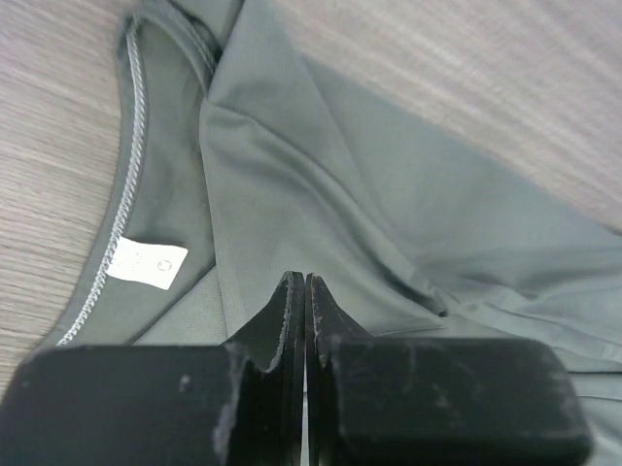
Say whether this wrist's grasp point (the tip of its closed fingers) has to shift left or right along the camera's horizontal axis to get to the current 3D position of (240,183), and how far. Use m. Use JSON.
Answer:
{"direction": "left", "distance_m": 0.032}

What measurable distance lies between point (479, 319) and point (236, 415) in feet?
0.846

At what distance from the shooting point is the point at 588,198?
273 mm

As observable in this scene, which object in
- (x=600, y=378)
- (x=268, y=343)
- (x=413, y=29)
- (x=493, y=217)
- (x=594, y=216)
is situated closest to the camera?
(x=268, y=343)

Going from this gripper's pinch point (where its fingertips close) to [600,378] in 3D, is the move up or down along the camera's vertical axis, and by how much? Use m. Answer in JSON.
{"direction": "down", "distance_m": 0.108}

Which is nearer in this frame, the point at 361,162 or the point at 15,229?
the point at 15,229

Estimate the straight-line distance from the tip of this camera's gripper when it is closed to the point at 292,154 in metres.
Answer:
0.070

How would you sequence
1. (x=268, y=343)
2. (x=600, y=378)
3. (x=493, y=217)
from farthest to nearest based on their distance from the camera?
(x=600, y=378) → (x=493, y=217) → (x=268, y=343)

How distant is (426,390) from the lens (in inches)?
1.24

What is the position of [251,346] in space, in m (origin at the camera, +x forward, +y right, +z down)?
(0.079, -0.013, 0.023)

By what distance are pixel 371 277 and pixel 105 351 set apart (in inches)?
7.76

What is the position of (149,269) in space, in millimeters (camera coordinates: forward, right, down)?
(186, -80, 17)

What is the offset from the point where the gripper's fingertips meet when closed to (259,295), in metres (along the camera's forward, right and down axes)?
(0.060, -0.025, 0.015)

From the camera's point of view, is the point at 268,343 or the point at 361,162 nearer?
the point at 268,343

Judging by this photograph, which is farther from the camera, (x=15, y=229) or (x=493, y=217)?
(x=493, y=217)

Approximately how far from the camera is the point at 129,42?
15.8 cm

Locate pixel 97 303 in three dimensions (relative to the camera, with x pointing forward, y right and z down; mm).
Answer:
(184, -104, 33)

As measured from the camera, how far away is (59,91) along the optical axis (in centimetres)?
15.6

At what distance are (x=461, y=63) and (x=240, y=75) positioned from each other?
4.92 inches

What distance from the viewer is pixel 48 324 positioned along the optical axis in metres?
0.179

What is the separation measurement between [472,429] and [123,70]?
0.597 feet

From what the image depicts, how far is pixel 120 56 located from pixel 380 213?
14.9cm

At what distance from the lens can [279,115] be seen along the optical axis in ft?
0.609

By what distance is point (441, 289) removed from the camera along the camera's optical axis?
24.2cm

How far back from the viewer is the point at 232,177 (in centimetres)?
18.5

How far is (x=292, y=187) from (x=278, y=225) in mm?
21

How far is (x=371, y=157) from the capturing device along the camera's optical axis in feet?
0.688
